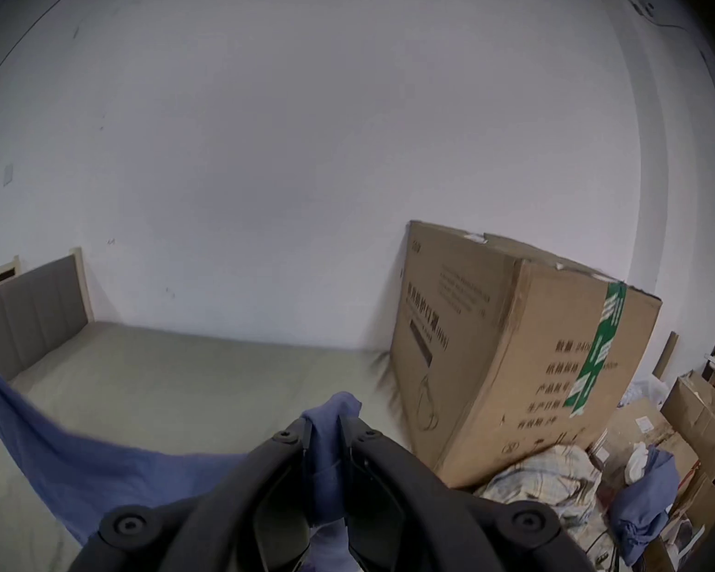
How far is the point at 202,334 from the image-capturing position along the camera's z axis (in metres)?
0.940

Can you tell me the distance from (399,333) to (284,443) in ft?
2.769

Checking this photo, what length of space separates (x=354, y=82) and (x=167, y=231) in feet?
2.861

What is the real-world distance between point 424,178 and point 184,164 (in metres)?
0.856

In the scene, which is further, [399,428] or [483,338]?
[399,428]

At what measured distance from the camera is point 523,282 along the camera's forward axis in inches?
11.97

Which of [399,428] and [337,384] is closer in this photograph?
[399,428]

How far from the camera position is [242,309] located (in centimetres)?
93.3

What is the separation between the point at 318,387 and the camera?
2.420 feet

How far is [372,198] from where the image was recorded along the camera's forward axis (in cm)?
85.0

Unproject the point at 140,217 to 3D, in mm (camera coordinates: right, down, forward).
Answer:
(-860, -300, 791)

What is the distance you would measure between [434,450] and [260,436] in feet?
1.303

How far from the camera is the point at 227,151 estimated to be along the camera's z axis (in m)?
0.763

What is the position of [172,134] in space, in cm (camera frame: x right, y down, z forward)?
(-66.8, -59.0, 71.5)

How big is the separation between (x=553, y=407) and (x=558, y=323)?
19.3cm

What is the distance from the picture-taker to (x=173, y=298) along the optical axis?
89.7 centimetres

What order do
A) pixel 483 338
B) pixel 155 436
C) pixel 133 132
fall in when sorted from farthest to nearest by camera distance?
1. pixel 133 132
2. pixel 155 436
3. pixel 483 338

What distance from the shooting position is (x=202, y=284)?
89.2 centimetres

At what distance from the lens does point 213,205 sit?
0.814 meters

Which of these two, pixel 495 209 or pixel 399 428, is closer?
pixel 399 428

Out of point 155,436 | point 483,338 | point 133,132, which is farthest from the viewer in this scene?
point 133,132

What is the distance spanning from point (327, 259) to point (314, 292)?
0.435 feet

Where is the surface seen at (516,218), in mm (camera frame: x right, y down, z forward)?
(618, -270, 890)
